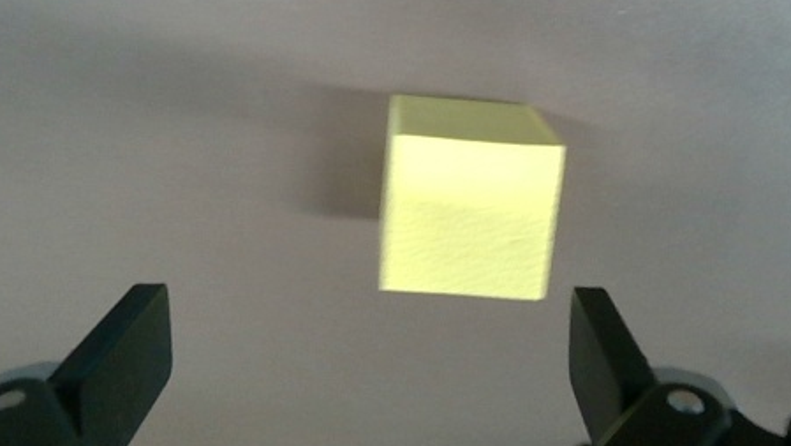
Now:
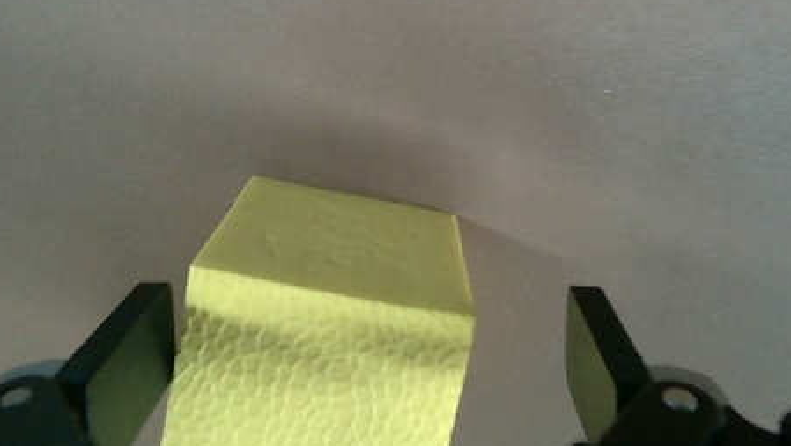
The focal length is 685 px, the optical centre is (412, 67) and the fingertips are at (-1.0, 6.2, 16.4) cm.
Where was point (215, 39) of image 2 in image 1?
[361, 6]
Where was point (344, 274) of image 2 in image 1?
[478, 133]
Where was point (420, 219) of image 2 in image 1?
[509, 108]
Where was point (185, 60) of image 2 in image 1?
[342, 22]
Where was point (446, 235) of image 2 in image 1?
[528, 114]
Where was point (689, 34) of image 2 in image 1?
out of view
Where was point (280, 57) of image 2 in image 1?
[404, 13]
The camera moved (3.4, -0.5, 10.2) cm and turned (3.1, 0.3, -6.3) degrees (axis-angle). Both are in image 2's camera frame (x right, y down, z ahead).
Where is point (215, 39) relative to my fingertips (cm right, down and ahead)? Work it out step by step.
Match in image 1: (361, 6)
Lens distortion: small
Without the rotation = (361, 6) rotated by (-3.1, -0.3, 6.3) degrees = (363, 38)
Shift in x = 363 - 215 = 148 px
Pixels from centre = 363 - 412 = -49 px
Depth = (focal length · move right - pixels from centre · move ahead) / shift = (685 · 3.4 - (-49) · 10.2) / 148 = (2329 - (-499.8)) / 148 = 2828.8 / 148 = 19.1 cm
Right of the camera = (x - centre x) · depth / focal length = (215 - 412) · 19.1 / 685 = -5.5 cm
Down from the camera = (y - centre y) · depth / focal length = (39 - 67) · 19.1 / 685 = -0.8 cm
From the fingertips = (right, down, depth) - fingertips = (-5.5, -0.8, 19.1) - (-1.0, 6.2, 16.4) = (-4.5, -7.0, 2.7) cm
Between the fingers? no
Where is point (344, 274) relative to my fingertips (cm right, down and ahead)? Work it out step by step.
Match in image 1: (478, 133)
Lens distortion: small
Without the rotation = (478, 133) rotated by (-3.1, -0.3, 6.3) degrees = (465, 177)
Shift in x = 465 - 344 = 121 px
Pixels from centre = 465 - 412 = 53 px
Depth = (focal length · move right - pixels from centre · move ahead) / shift = (685 · 3.4 - 53 · 10.2) / 121 = (2329 - 540.6) / 121 = 1788.4 / 121 = 14.8 cm
Right of the camera = (x - centre x) · depth / focal length = (344 - 412) · 14.8 / 685 = -1.5 cm
Down from the camera = (y - centre y) · depth / focal length = (274 - 67) · 14.8 / 685 = 4.5 cm
From the fingertips = (right, down, depth) - fingertips = (-1.5, 4.5, 14.8) - (-1.0, 6.2, 16.4) = (-0.5, -1.7, -1.6) cm
Between the fingers? no
